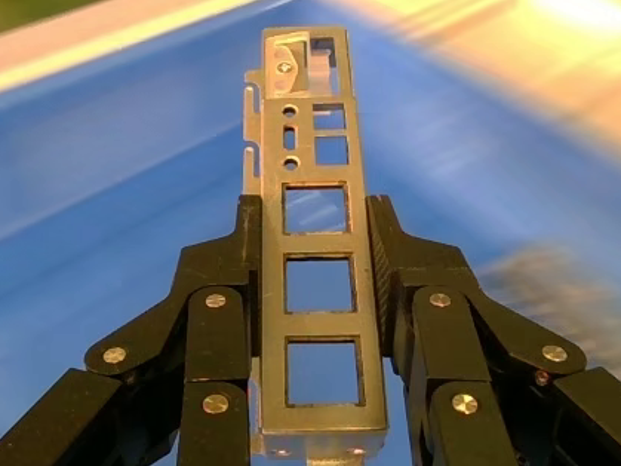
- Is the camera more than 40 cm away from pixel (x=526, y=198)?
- no
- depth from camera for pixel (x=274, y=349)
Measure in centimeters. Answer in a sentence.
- The distance from the camera to pixel (x=274, y=349) is 14.1 cm.
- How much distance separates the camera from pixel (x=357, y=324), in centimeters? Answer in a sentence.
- In camera coordinates, pixel (x=357, y=324) has a depth of 14.5 cm.
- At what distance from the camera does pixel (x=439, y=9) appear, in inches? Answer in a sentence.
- In this image, the depth of pixel (x=439, y=9) is roughly 19.8 in.
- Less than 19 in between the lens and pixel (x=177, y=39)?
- yes
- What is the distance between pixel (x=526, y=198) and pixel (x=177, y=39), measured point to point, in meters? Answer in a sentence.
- The segment joining pixel (x=526, y=198) and pixel (x=177, y=39) has a length of 0.187 m.
